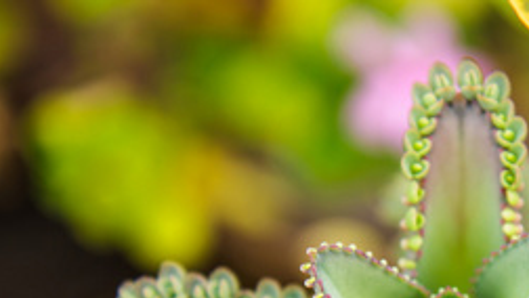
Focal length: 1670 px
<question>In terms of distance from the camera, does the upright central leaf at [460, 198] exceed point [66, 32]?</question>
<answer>no</answer>
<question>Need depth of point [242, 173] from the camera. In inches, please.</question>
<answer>approx. 24.5in</answer>
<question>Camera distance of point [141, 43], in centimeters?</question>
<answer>approx. 61.0cm</answer>
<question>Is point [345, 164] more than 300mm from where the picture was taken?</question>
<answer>yes</answer>
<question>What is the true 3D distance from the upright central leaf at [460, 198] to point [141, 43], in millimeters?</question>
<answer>approx. 325mm</answer>
